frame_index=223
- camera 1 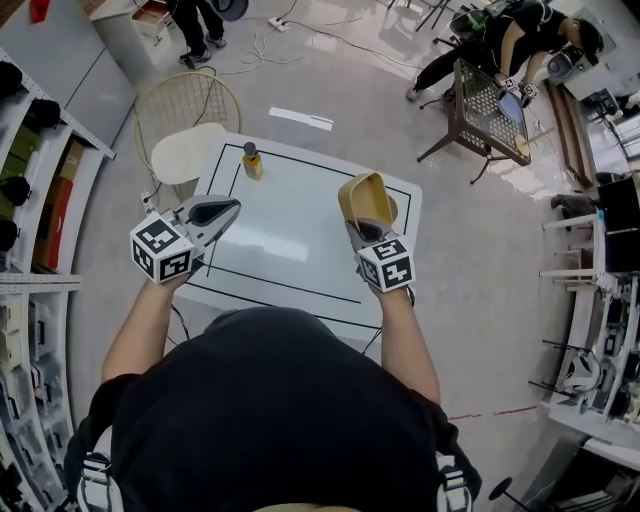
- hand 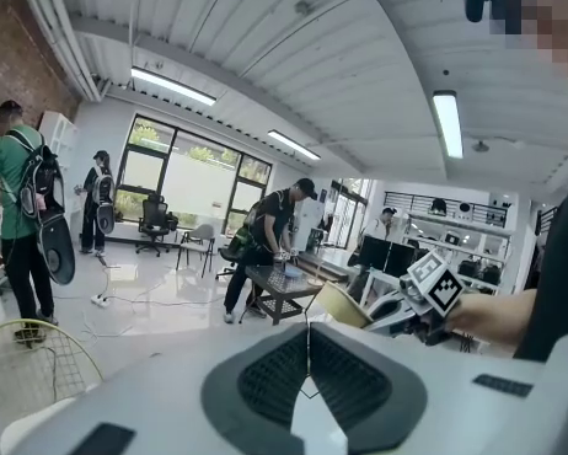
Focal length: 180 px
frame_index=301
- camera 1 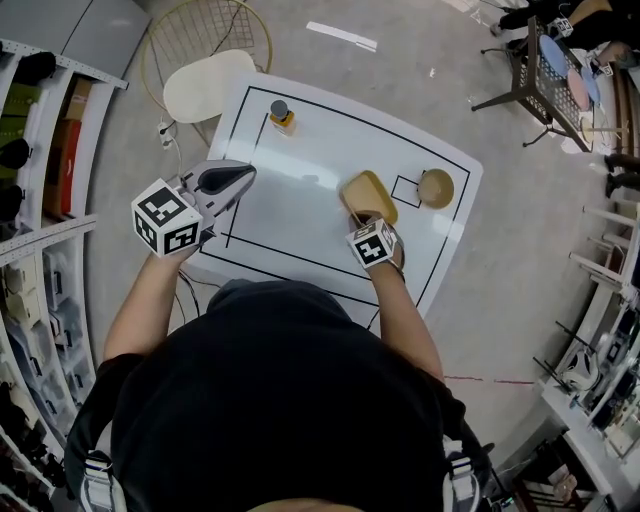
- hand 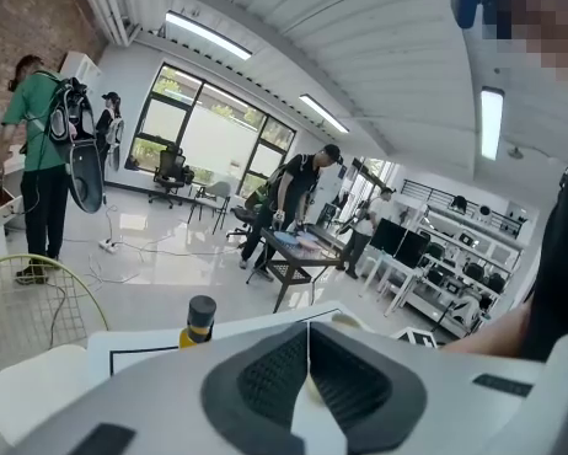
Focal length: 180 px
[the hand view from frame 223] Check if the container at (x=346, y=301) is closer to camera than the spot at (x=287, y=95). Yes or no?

yes

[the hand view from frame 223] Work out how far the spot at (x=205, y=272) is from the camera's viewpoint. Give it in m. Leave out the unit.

3.01

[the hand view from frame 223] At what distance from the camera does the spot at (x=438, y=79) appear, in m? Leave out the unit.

1.13

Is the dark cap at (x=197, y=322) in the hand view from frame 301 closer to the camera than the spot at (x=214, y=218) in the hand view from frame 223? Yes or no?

yes

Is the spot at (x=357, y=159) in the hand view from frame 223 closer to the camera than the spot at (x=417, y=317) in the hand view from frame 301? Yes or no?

no

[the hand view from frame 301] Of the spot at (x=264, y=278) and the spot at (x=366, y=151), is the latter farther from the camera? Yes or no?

yes

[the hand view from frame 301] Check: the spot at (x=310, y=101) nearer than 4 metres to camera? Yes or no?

yes

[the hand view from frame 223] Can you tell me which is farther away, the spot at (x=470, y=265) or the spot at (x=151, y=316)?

spot at (x=470, y=265)

